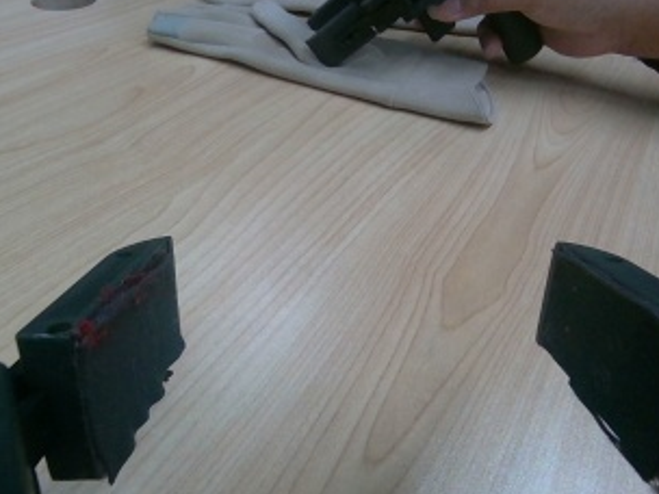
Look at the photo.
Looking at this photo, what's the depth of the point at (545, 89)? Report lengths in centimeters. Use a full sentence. The depth of the point at (545, 89) is 32.3 centimeters.
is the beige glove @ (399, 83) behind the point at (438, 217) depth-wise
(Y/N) Y
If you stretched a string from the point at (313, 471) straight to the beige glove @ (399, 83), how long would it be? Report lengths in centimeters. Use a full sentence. A string stretched from the point at (313, 471) to the beige glove @ (399, 83) would measure 24.3 centimeters.
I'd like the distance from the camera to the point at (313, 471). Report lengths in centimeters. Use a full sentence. From where the picture was taken, the point at (313, 471) is about 13.2 centimeters away.
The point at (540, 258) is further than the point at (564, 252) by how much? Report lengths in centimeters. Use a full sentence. The depth offset of the point at (540, 258) relative to the point at (564, 252) is 11.0 centimeters.
